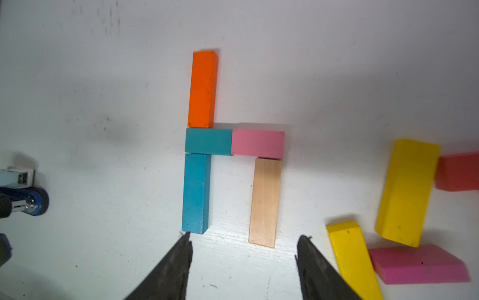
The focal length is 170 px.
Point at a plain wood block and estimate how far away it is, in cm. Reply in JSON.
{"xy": [265, 204], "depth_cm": 18.7}
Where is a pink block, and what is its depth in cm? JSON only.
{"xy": [401, 265], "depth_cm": 14.7}
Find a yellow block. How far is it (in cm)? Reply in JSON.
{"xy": [415, 156], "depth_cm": 15.8}
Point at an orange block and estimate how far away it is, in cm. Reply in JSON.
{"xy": [202, 93], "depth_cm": 20.6}
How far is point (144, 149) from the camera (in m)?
0.237
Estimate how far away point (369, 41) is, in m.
0.183
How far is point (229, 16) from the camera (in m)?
0.220
